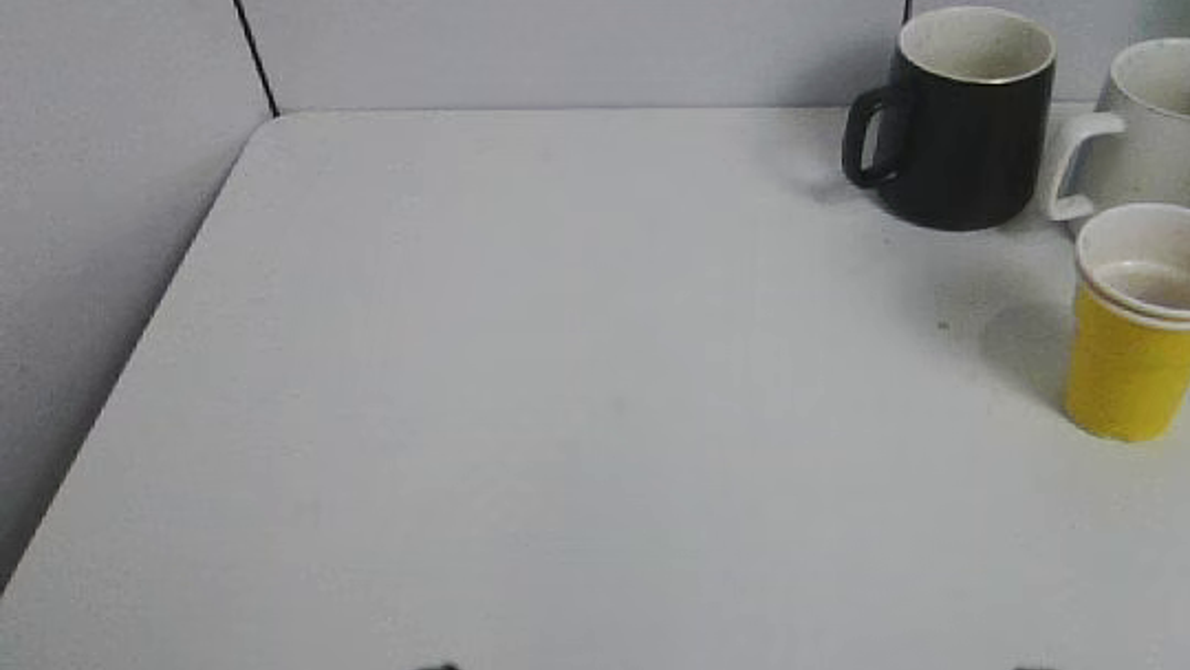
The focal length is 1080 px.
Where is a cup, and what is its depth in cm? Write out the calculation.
Position in the image: (1169, 274)
Edge pixels: (1157, 435), (1172, 206)
Span in pixels = √((1172 − 1157)² + (435 − 206)²) = 229 px
Real span ≈ 9.8 cm
Depth = focal length × real span / span in pixels = 1080 × 9.8 / 229 = 46.2 cm
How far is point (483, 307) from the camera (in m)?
0.55
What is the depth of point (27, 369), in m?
0.51
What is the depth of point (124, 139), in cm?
56.3
